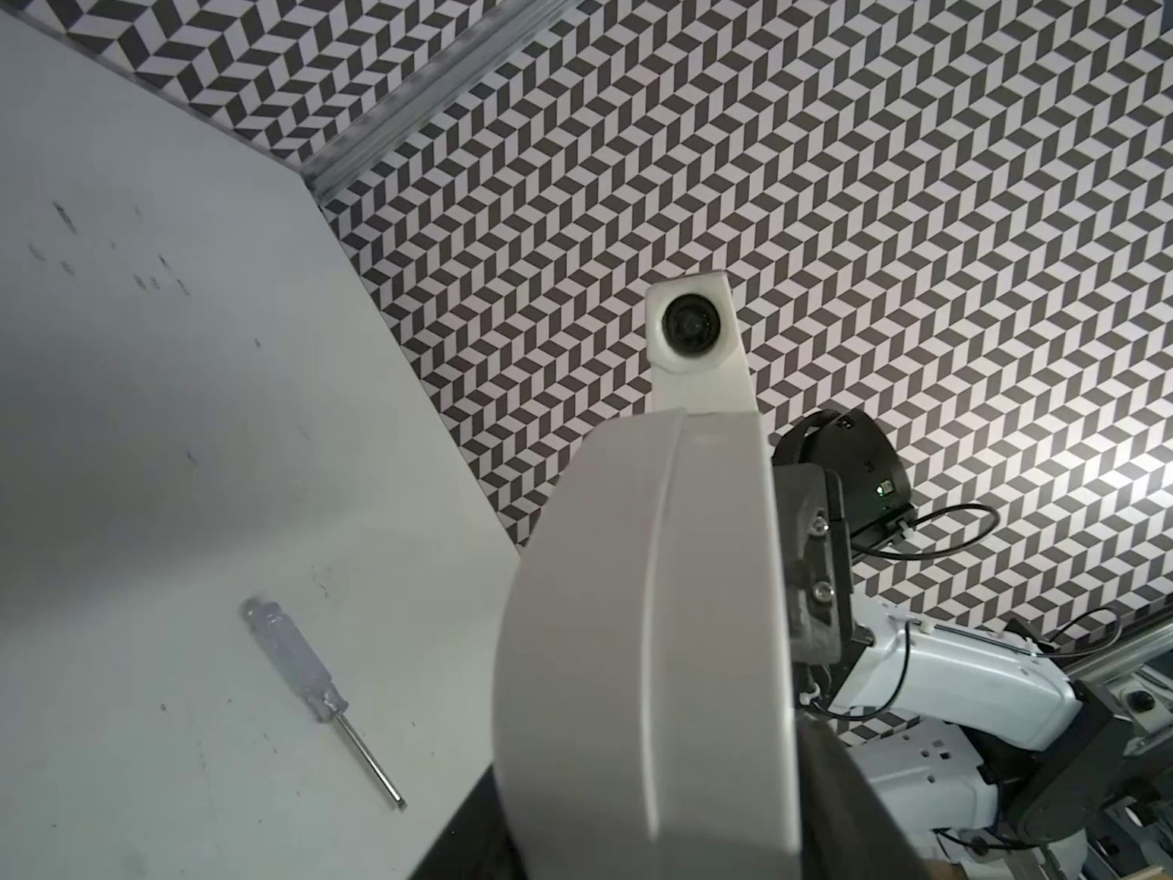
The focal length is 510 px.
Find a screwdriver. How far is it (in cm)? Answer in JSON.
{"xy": [274, 628], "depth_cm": 30.9}
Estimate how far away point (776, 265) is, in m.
0.649
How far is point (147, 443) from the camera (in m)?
0.295
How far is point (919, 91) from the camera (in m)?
0.598
